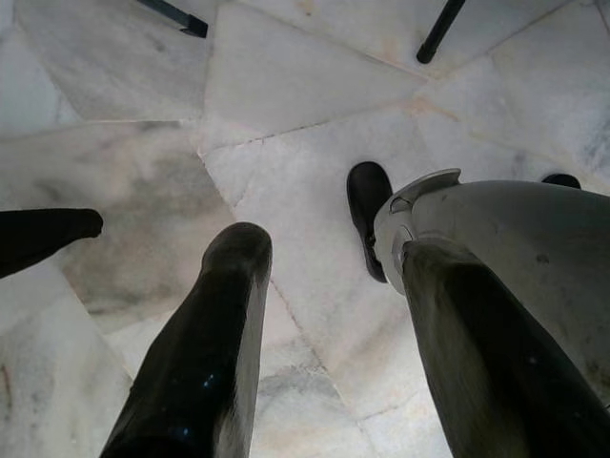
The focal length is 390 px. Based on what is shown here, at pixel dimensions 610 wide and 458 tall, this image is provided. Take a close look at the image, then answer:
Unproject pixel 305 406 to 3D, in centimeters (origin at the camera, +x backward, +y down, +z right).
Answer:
(-65.7, 30.0, -0.6)

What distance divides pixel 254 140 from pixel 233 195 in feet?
0.301

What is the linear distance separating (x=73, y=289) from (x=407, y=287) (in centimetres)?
70.0

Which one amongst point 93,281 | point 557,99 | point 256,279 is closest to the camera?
point 256,279

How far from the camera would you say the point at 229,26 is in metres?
0.582

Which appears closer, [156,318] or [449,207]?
[449,207]

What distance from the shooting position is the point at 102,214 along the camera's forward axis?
0.633 metres

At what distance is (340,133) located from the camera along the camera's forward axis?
0.597 m

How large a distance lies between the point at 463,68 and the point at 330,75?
200 mm

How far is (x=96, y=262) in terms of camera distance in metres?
0.644

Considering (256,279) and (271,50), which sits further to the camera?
(271,50)

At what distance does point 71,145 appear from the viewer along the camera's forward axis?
621 mm

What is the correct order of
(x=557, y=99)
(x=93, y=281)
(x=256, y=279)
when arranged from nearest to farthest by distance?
(x=256, y=279) → (x=557, y=99) → (x=93, y=281)

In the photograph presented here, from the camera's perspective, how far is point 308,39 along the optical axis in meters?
0.580

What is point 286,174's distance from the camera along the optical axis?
61.0cm

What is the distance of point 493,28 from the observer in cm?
56.7

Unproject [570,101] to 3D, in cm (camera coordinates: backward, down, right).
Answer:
(-57.7, -19.4, 39.3)

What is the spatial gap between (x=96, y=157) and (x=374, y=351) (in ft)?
1.811

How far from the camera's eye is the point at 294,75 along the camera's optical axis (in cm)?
58.9

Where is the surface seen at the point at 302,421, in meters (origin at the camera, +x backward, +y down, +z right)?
(-0.660, 0.326, -0.011)

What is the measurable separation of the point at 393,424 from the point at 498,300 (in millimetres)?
674

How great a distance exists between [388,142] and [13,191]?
0.617 meters
